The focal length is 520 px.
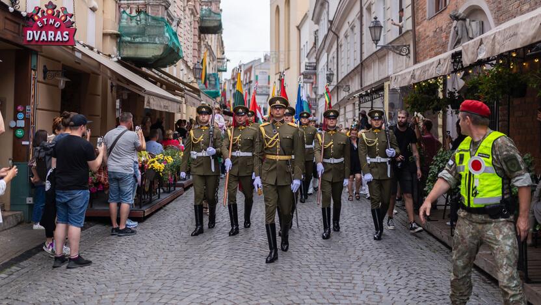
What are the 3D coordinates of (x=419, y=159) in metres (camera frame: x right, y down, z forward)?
(2.59, 0.13, 9.04)

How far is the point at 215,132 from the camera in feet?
28.8

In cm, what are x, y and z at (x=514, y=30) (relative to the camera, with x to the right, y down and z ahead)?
(281, -140, 600)

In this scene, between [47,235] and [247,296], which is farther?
[47,235]

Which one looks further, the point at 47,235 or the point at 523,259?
the point at 47,235

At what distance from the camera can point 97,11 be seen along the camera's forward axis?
1372cm

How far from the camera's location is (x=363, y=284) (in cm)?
551

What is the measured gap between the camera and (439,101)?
10.0 meters

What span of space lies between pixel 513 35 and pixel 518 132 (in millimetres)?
4636

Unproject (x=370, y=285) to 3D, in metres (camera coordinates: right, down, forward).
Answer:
(1.05, 1.39, 5.48)

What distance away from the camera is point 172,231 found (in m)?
8.46

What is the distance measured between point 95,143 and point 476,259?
35.3 feet

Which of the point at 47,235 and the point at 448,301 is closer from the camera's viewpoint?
the point at 448,301

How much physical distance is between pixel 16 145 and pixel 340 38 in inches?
1038

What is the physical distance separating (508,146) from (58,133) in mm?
6430

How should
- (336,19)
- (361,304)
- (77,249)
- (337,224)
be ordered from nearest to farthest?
(361,304), (77,249), (337,224), (336,19)

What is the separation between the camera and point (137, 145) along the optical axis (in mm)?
8258

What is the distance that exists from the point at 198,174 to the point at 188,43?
77.0 feet

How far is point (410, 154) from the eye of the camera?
8.80m

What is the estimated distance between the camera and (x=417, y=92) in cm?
1021

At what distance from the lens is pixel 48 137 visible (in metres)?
8.27

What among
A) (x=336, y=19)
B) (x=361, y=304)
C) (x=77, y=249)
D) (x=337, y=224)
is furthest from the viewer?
(x=336, y=19)

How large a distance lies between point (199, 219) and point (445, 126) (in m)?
8.21
